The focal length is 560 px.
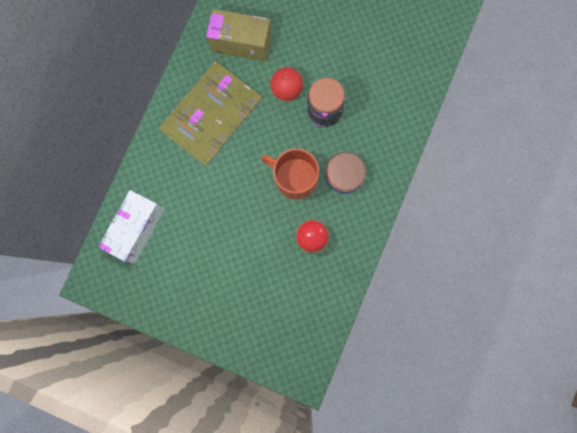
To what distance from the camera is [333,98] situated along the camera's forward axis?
1123mm

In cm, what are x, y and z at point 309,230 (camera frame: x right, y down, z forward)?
(4.3, 2.8, 113.5)

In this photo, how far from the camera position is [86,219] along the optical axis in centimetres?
188.0

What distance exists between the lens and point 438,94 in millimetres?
1228

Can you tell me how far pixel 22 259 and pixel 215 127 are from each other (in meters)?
1.207

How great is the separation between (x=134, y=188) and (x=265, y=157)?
0.983 ft

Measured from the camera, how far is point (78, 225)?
1.846 m

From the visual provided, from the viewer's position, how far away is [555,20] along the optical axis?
210.8 centimetres

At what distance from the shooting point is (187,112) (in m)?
1.223

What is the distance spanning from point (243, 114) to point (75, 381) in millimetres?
636

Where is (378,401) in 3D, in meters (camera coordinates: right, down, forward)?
(0.309, 0.639, 1.942)

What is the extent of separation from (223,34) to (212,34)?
0.023 metres

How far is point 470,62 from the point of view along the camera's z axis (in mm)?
2095

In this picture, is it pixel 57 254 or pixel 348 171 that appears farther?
pixel 57 254

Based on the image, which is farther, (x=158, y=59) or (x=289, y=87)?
(x=158, y=59)

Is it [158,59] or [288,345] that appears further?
[158,59]

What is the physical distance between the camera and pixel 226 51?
4.051 feet
